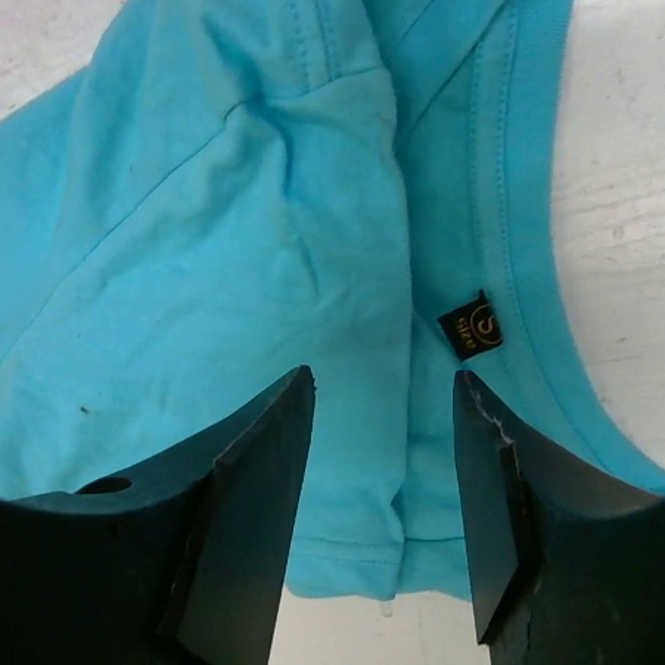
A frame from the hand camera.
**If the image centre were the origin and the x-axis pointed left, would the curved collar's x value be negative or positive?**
negative

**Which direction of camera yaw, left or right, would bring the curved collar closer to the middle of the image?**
right

